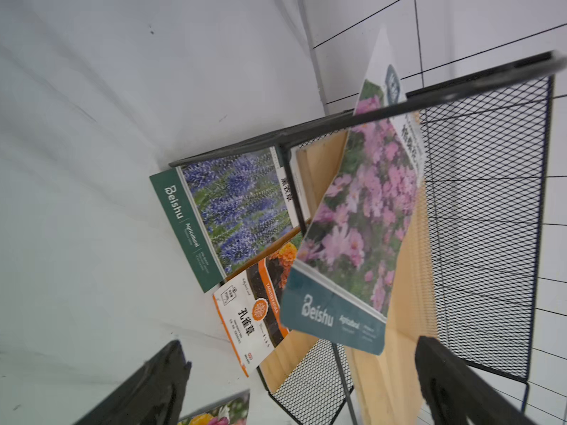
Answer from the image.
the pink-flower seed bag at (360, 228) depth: 13.7 cm.
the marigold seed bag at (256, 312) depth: 29.6 cm.
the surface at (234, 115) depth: 27.4 cm.
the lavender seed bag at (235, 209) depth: 27.5 cm.
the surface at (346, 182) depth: 12.6 cm.
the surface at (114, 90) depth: 19.8 cm.
